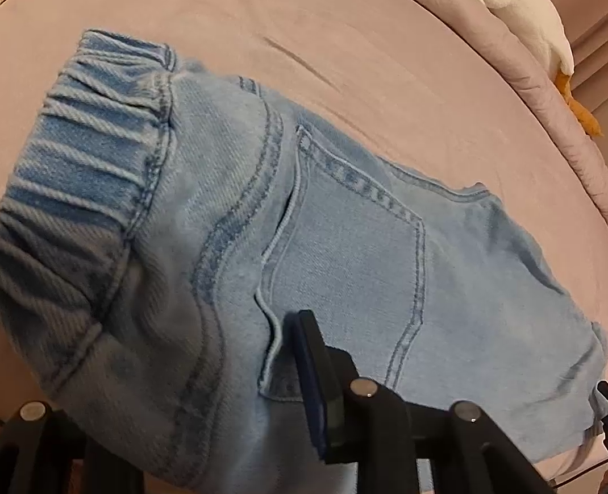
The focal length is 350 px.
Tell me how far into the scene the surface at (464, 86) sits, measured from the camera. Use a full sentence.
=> The distance from the camera to the surface at (464, 86) is 15.2 inches.
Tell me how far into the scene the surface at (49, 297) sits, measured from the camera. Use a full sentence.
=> The distance from the camera to the surface at (49, 297) is 2.6 inches.
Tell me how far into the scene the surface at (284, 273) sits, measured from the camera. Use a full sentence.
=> The distance from the camera to the surface at (284, 273) is 5.0 inches.
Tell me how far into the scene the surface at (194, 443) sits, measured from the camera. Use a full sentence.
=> The distance from the camera to the surface at (194, 443) is 2.8 inches.
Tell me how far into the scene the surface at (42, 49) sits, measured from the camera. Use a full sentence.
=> The distance from the camera to the surface at (42, 49) is 4.7 inches.
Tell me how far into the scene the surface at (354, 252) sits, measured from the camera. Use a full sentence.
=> The distance from the camera to the surface at (354, 252) is 6.1 inches.
